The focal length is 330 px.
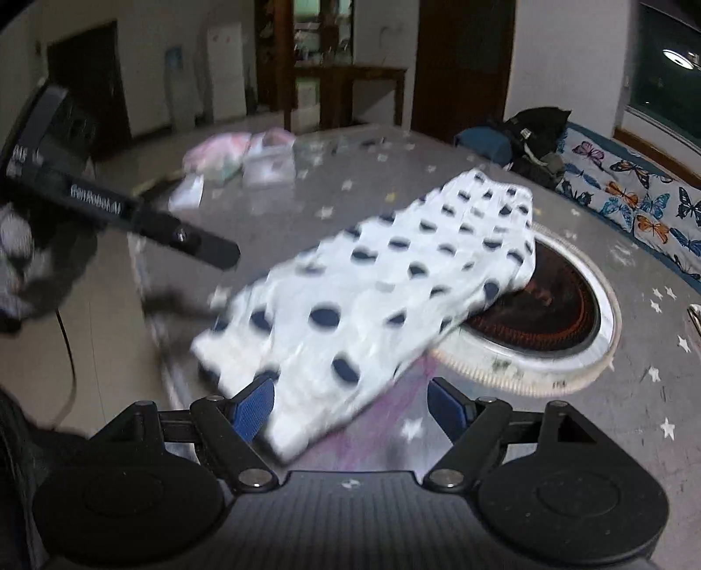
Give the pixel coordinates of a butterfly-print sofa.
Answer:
(635, 193)

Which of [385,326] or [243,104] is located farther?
[243,104]

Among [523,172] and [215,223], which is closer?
[215,223]

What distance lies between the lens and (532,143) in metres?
1.328

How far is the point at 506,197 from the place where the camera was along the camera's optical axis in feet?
1.486

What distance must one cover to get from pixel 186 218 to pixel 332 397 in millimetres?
367

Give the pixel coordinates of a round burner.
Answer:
(548, 307)

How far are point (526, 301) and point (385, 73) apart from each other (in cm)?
265.8

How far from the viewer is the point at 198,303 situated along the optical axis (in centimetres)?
30.2

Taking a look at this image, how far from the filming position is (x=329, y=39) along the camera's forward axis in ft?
8.707

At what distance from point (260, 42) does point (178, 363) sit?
508.9cm

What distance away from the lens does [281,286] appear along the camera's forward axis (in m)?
0.249

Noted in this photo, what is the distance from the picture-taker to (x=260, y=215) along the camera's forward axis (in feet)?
1.407

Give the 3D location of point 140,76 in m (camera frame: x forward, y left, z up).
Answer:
(2.819, 2.755, 2.979)

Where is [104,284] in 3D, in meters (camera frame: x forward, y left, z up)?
(1.288, 1.222, 0.095)

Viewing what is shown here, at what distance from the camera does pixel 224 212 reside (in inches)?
17.08

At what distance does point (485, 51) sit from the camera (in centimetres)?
166.8

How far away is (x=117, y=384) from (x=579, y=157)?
7.903 feet

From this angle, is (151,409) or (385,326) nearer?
(151,409)
